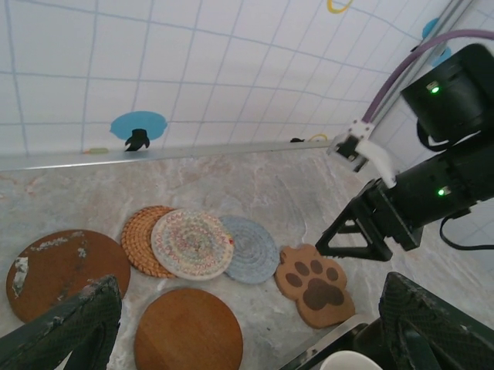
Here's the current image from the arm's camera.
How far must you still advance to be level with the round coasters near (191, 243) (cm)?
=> 23.6 centimeters
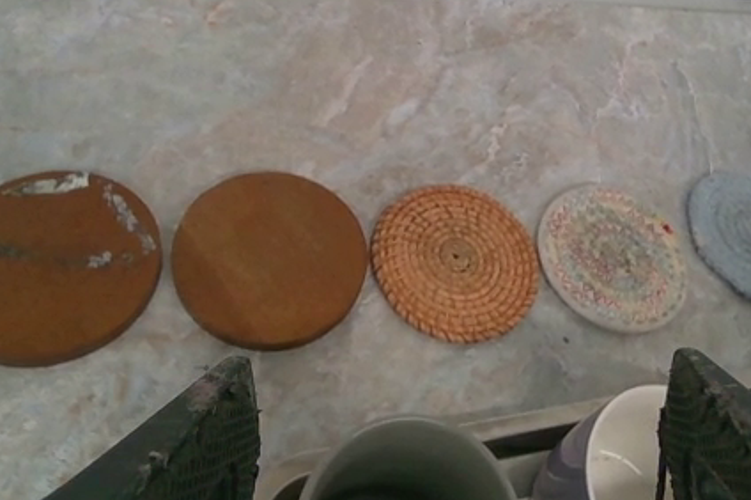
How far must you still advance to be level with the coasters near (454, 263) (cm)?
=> 28.0 centimeters
